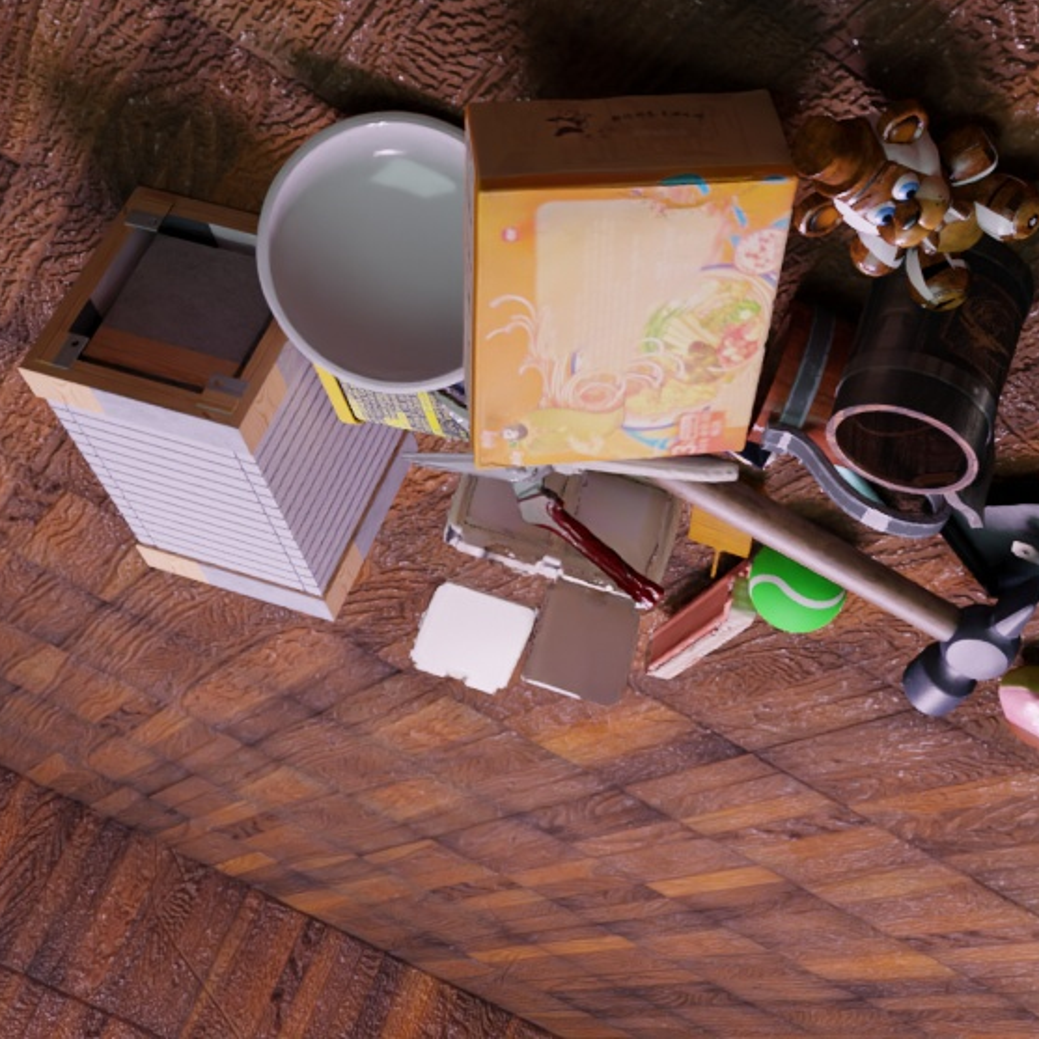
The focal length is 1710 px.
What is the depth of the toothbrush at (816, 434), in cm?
102.3
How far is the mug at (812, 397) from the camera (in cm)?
90.0
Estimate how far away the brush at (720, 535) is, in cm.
114.7
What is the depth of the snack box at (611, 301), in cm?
83.7
